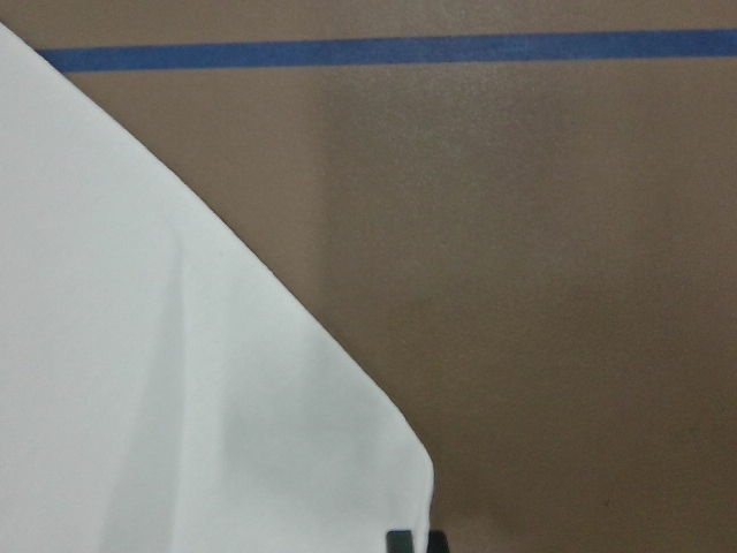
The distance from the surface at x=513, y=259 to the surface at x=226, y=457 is 0.12 meters.
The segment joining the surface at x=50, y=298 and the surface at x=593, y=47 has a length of 0.21 meters.
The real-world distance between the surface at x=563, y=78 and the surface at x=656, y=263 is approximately 0.07 meters.
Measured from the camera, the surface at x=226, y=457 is 0.18 meters away.
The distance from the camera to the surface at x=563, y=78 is 0.19 meters.
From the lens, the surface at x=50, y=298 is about 0.19 meters away.
